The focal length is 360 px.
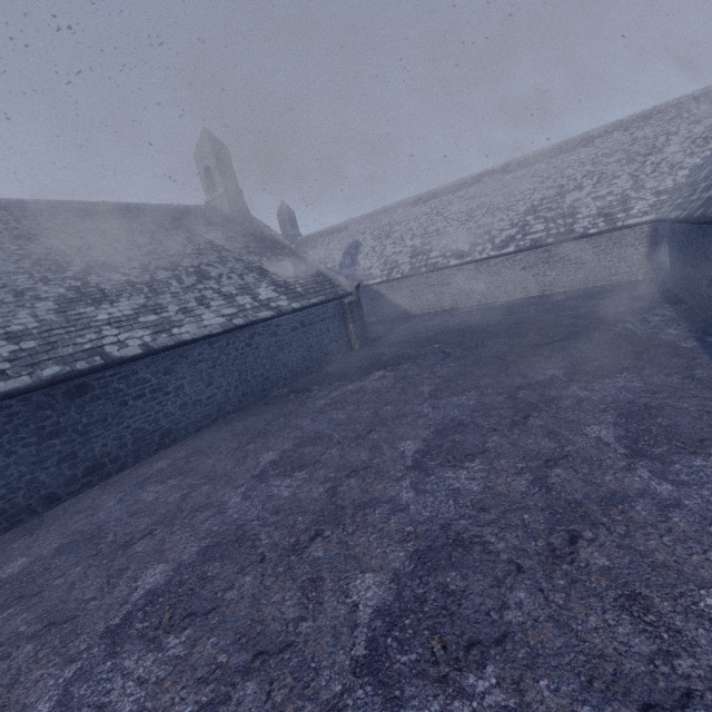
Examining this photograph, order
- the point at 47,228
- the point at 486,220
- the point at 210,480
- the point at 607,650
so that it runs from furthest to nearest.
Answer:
the point at 486,220 > the point at 47,228 > the point at 210,480 > the point at 607,650

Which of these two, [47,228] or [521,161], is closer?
[47,228]

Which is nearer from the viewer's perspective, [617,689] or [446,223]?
[617,689]

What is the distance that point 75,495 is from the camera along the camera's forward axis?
28.4ft

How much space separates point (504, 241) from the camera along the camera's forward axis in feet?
72.9

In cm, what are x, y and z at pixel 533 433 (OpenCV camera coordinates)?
(326, 142, 654)

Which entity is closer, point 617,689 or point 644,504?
point 617,689

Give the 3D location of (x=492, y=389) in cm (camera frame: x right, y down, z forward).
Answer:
(343, 85, 897)

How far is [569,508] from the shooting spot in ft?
15.0

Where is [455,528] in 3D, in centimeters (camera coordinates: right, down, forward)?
(131, 228, 470)

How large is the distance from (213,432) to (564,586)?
9.81 m

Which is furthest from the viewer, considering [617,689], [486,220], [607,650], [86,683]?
[486,220]

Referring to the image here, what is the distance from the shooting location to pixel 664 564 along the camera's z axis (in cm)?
357

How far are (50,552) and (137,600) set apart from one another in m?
3.11

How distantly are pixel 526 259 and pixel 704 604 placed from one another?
69.5 feet

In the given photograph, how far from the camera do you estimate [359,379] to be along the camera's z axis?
12.7 m

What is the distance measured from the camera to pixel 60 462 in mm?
8477

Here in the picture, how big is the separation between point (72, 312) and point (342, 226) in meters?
27.8

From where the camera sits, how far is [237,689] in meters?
3.38

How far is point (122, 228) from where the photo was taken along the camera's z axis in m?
14.4

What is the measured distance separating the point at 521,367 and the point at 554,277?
13.8 m

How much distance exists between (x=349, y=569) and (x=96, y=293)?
11.3m

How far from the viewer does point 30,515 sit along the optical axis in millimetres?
7984
